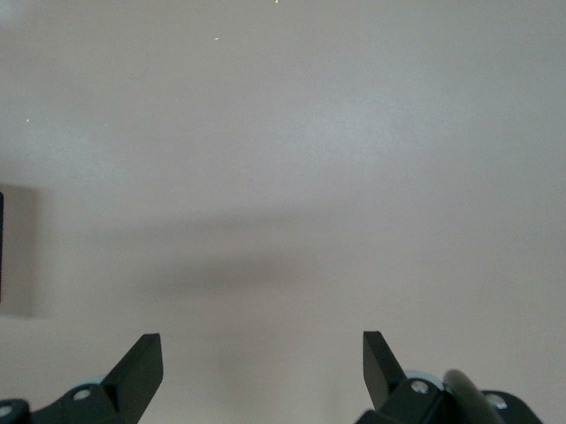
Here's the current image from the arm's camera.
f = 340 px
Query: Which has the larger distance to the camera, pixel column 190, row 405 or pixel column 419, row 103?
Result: pixel column 190, row 405
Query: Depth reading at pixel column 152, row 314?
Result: 631 mm
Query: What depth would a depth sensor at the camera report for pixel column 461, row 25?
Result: 540 mm
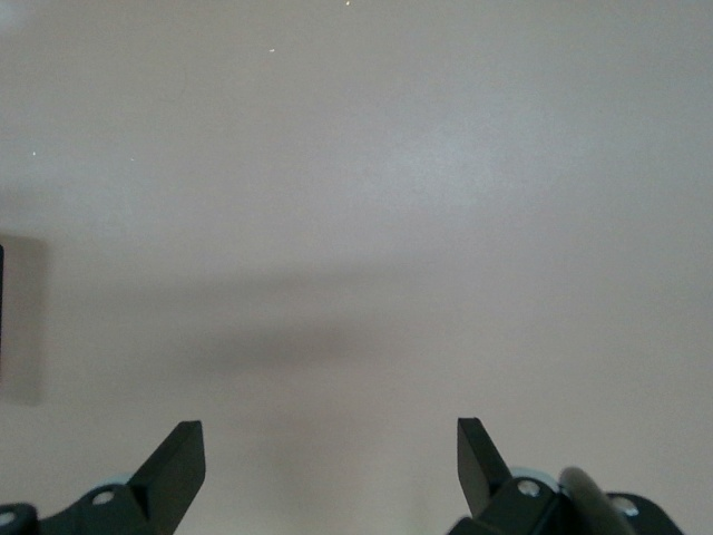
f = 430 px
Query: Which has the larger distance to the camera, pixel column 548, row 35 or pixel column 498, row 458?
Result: pixel column 548, row 35
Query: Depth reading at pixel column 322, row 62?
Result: 561 mm
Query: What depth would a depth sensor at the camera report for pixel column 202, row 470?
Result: 149 mm
